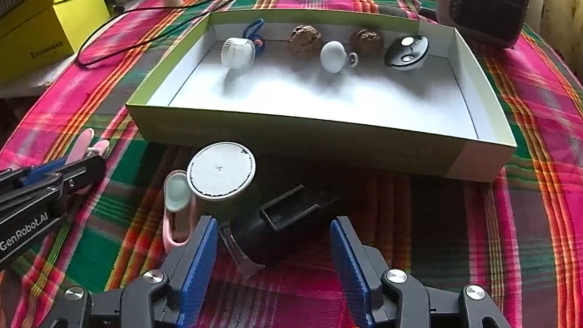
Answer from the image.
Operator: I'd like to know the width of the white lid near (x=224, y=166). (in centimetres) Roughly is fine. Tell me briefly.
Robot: My estimate is 3 centimetres.
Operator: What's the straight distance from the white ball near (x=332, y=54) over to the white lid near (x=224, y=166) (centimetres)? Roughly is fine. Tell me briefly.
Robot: Roughly 13 centimetres.
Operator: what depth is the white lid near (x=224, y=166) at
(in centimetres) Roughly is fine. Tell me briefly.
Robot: That's 13 centimetres.
